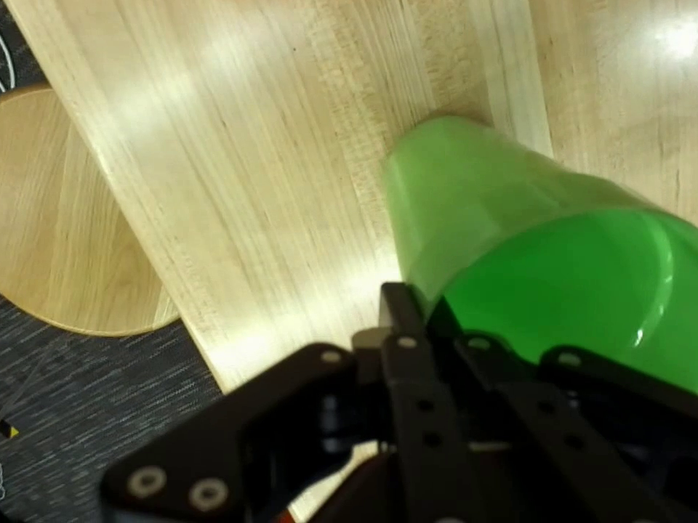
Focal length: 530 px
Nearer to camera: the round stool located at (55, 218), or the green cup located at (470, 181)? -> The green cup
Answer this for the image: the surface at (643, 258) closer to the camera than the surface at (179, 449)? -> Nope
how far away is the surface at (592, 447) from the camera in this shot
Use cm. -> About 8.8 centimeters
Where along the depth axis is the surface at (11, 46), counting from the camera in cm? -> About 114.6 centimeters
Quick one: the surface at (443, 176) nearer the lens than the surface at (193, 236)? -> Yep
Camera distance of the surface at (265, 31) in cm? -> About 26.0 centimeters
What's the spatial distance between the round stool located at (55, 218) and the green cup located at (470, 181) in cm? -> About 60.0 centimeters
